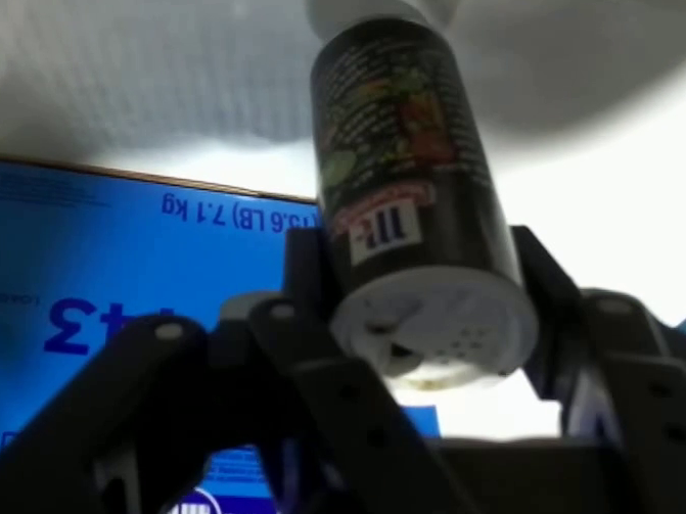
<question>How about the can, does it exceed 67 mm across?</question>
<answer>No</answer>
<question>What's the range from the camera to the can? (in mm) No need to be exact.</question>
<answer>140</answer>
